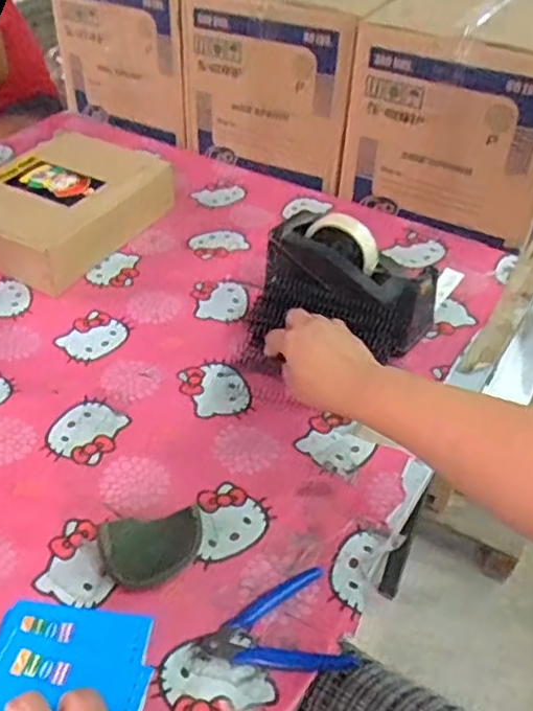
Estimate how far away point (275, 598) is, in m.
0.529
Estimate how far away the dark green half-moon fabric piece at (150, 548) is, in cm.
58.3
